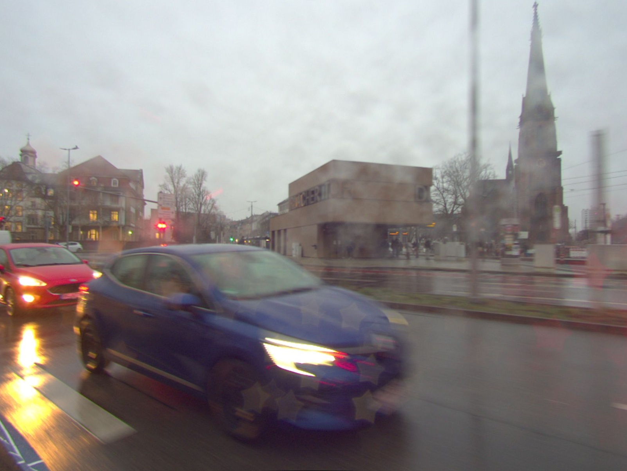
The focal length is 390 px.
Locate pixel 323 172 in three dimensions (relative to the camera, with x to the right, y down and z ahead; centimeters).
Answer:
(83, -495, 3174)

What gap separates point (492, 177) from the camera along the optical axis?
257 ft

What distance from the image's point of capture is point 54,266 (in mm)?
8320

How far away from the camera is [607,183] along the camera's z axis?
270 inches

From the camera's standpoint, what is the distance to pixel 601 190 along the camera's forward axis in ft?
23.3

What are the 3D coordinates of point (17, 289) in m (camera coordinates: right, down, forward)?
(-5.81, 1.02, 7.67)

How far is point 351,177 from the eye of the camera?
30.4m

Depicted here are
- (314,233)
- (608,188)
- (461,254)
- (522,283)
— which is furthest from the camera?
(314,233)

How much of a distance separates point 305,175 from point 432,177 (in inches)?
441

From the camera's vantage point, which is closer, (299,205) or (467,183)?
(299,205)

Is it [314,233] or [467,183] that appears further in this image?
[467,183]

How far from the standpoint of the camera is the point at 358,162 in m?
30.6

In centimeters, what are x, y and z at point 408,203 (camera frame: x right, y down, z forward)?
(781, -260, 3200)

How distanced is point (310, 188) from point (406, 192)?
335 inches

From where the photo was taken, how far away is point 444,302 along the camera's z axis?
8.68m

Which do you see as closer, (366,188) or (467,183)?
(366,188)

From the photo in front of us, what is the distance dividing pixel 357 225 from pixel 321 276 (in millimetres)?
29413

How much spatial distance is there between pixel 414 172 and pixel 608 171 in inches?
1017

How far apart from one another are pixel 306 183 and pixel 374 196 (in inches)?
307

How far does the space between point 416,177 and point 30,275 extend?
1134 inches

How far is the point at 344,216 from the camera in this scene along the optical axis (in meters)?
30.1

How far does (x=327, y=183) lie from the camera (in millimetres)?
30944

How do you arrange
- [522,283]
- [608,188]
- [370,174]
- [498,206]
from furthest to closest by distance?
[498,206]
[370,174]
[522,283]
[608,188]
